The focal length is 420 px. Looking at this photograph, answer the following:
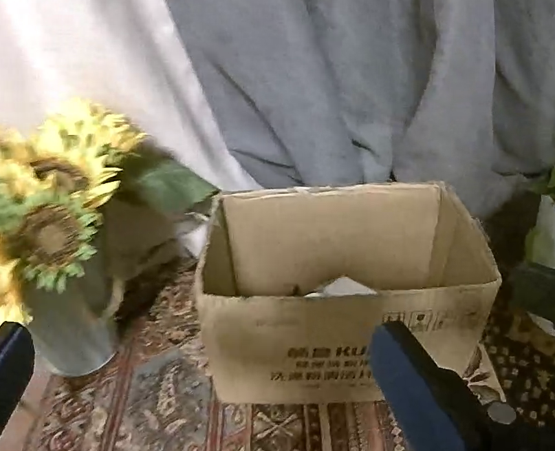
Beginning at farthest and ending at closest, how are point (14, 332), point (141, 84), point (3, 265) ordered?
point (141, 84) > point (3, 265) > point (14, 332)

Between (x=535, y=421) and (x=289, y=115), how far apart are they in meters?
0.394

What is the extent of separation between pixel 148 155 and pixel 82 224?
6.61 inches

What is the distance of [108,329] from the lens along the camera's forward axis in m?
0.406

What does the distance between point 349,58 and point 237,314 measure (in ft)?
0.838

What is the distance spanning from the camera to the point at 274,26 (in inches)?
13.43

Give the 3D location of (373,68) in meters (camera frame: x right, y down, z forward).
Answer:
(0.098, -0.151, 0.390)

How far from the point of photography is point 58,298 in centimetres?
32.4

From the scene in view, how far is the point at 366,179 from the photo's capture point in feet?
1.559

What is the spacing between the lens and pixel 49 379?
39.7cm

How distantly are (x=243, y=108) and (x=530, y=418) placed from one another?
45.5 cm

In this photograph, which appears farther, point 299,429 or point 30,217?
point 299,429

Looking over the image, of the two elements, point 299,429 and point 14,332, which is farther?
point 299,429

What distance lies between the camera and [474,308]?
291 millimetres

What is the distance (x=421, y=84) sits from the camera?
1.283 ft

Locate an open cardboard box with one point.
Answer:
(344,290)

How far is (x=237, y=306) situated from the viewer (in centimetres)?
29.3

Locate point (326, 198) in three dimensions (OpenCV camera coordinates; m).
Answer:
(0.048, -0.025, 0.408)
